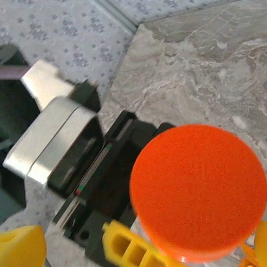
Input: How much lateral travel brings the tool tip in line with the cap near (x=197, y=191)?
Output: right by 1.7cm
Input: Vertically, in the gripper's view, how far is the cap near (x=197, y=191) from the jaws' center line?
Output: up by 1.8cm
